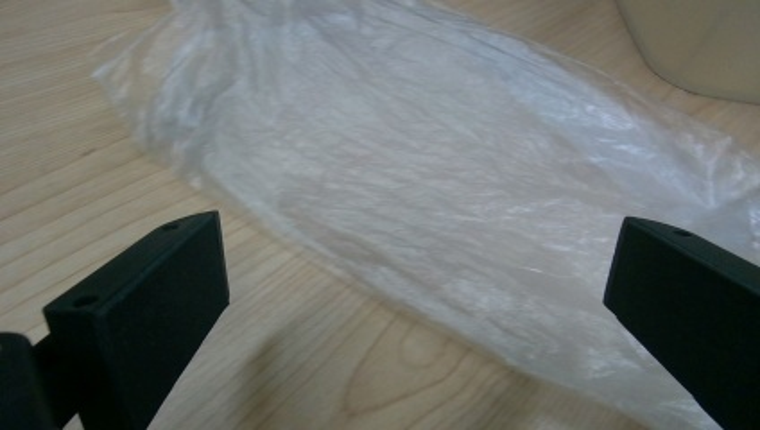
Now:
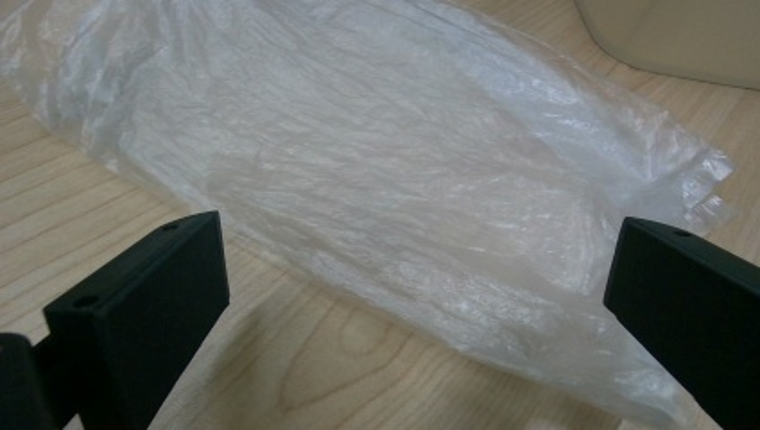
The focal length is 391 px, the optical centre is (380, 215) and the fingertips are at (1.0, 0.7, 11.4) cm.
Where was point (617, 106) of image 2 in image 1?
[675, 132]
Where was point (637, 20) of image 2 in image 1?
[694, 45]
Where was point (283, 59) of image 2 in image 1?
[346, 87]
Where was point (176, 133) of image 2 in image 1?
[251, 154]
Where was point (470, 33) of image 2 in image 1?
[523, 61]
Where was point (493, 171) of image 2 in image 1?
[549, 194]
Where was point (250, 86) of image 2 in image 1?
[316, 112]
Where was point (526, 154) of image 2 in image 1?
[581, 179]
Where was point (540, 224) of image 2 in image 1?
[597, 248]
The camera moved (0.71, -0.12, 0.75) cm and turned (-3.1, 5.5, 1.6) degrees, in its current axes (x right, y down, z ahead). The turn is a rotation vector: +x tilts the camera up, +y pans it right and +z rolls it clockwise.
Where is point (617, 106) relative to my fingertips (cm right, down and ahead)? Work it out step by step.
Match in image 1: (675, 132)
Lens distortion: small
Corrected for the turn = (675, 132) rotated by (3.1, -5.5, -1.6) degrees = (621, 108)
Shift in x = 621 - 617 = 4 px, too small to triangulate
Depth by eye ≈ 16.1 cm
Right of the camera = (x - centre x) × depth / focal length = (617 - 380) × 16.1 / 391 = 9.8 cm
Down from the camera = (y - centre y) × depth / focal length = (106 - 215) × 16.1 / 391 = -4.5 cm
From the fingertips = (right, down, depth) - fingertips = (9.8, -4.5, 16.1) - (1.0, 0.7, 11.4) = (8.8, -5.2, 4.7) cm
If I closed now, would that point be between the fingertips? no
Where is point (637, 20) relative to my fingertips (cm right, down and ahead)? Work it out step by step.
Match in image 1: (694, 45)
Lens distortion: small
Corrected for the turn = (694, 45) rotated by (3.1, -5.5, -1.6) degrees = (638, 24)
Shift in y = 24 - 20 = 4 px, too small to triangulate
Depth by eye ≈ 20.4 cm
Right of the camera ≈ 13.6 cm
Down from the camera ≈ -10.3 cm
From the fingertips = (right, down, depth) - fingertips = (13.6, -10.3, 20.4) - (1.0, 0.7, 11.4) = (12.6, -11.0, 9.0) cm
If I closed now, would that point be between the fingertips? no
